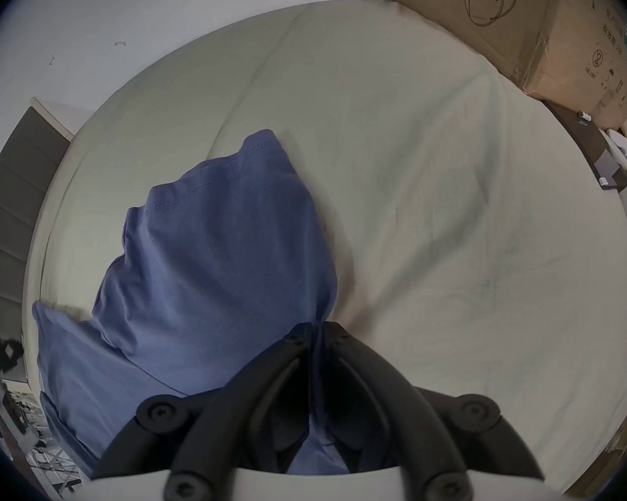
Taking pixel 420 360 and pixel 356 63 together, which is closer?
pixel 420 360

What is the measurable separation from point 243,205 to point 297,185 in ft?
0.134

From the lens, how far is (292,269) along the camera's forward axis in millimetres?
128

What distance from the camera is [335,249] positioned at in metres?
0.123

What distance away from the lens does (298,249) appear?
5.10 inches

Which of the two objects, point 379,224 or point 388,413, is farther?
point 379,224

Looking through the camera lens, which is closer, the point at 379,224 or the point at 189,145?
the point at 379,224

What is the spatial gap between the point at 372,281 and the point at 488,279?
0.075 meters

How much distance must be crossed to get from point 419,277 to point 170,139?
27.4 centimetres

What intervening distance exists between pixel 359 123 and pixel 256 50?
265 mm

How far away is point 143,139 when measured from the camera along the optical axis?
0.684 feet

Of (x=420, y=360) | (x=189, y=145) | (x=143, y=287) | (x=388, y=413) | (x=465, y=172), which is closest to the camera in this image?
(x=388, y=413)

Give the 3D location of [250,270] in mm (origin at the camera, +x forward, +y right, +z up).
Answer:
(133, -40, -13)

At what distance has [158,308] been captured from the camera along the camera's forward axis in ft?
0.459

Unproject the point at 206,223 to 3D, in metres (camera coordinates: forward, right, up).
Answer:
(0.144, -0.078, 0.019)

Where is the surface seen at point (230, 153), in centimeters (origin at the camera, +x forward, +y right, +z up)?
(16.0, -7.0, 8.1)

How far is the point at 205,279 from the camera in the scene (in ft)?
0.444

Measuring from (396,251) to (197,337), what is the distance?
13.9cm

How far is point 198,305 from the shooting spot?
13.1 cm

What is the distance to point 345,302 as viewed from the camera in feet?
0.375

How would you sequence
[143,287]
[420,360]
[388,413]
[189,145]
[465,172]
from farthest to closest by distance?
[189,145], [143,287], [465,172], [420,360], [388,413]

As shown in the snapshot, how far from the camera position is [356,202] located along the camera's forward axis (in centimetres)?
13.0

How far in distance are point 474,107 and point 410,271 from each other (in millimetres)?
184
